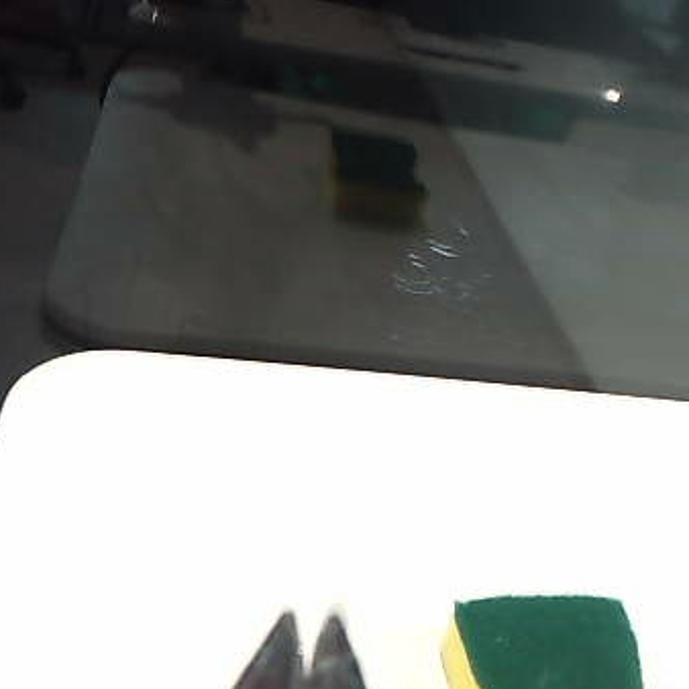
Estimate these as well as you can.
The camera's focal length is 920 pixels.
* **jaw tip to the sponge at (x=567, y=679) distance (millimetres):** 252
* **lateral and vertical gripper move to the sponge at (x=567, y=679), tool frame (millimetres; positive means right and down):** 65, 194
